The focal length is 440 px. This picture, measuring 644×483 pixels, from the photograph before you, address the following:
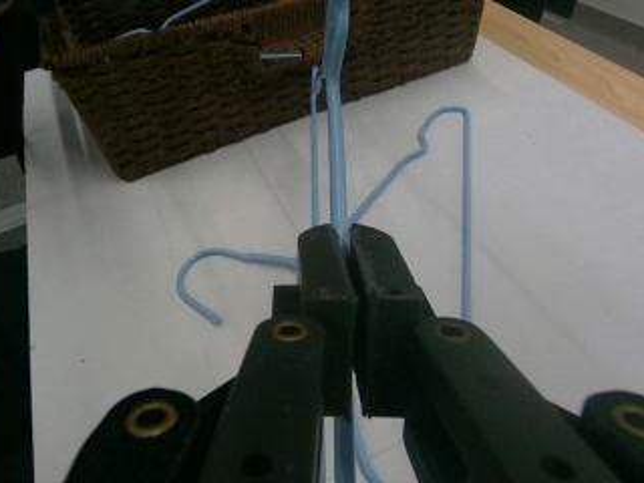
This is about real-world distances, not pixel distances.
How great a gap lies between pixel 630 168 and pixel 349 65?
243 mm

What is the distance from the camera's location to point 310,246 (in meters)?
0.093

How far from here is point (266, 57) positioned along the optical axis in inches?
13.91

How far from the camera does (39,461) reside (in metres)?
0.237

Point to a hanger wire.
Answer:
[337,151]

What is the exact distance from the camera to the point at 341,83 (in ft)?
1.343

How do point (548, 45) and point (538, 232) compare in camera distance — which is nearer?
point (538, 232)

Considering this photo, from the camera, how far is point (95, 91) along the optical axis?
0.312 meters

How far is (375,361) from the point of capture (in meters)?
0.077

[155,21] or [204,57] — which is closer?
[204,57]

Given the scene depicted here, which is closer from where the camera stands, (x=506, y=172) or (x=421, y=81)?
(x=506, y=172)

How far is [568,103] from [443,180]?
0.154 m

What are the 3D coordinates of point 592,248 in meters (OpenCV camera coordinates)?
(0.183, 0.005, 0.303)

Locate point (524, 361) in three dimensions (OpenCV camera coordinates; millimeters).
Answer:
(116, 69, 257)

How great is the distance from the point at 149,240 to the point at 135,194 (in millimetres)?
58

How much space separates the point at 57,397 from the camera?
0.260 metres

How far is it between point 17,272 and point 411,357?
0.484 m

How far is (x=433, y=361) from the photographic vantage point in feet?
0.215
